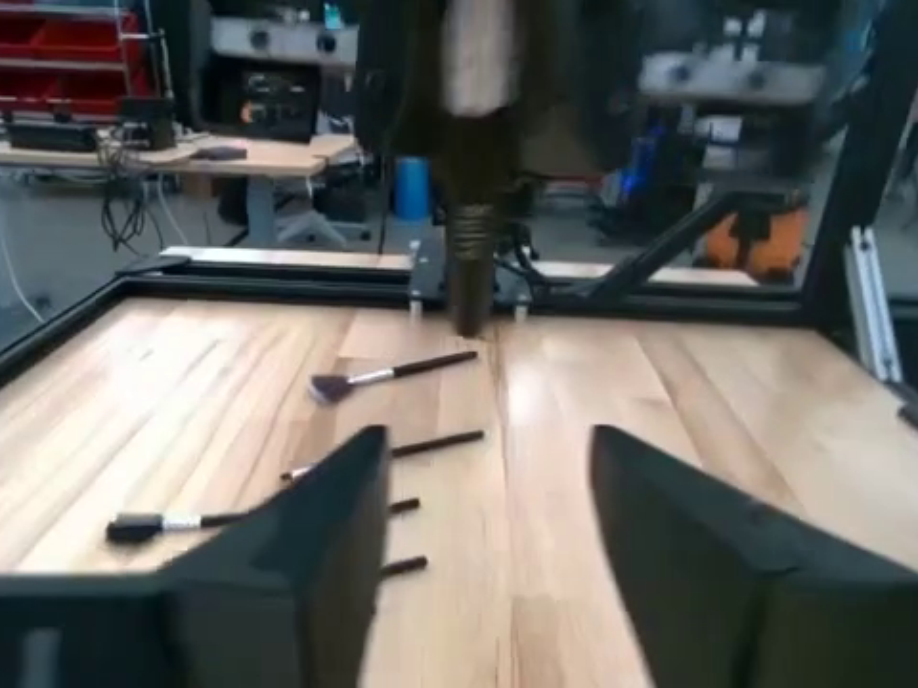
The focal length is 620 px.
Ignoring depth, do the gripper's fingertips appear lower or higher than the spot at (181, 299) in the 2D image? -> lower
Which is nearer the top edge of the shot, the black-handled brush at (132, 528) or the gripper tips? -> the gripper tips
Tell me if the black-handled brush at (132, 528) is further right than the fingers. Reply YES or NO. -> NO
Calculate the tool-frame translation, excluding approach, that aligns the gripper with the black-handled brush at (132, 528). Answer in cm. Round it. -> 18 centimeters to the left; 16 centimeters down
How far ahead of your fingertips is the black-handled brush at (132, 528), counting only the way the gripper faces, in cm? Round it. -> 19 centimeters
